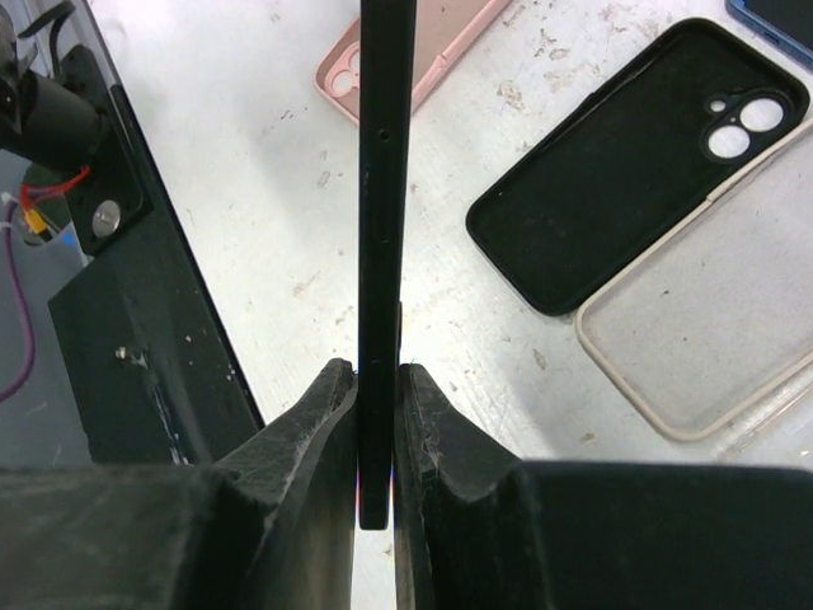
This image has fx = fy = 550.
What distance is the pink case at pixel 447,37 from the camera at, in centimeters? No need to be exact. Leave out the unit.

33

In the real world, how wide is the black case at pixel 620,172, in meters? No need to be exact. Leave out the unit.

0.08

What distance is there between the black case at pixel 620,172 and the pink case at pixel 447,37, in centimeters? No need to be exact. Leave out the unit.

14

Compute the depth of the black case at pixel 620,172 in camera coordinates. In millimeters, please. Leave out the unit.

269

